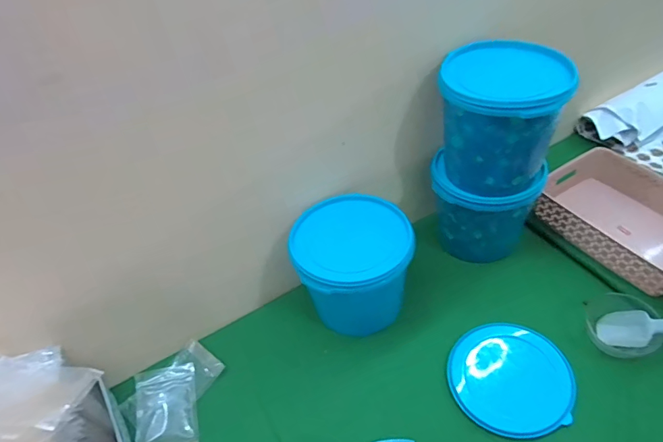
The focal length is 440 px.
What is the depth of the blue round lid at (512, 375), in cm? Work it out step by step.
Edges: (447, 381), (576, 381)
Physical size ≈ 21.7 cm
Size in the image = 576 − 447 = 129 px
Depth = focal length × physical size ÷ size in the image = 440 × 21.7 ÷ 129 = 74.0 cm
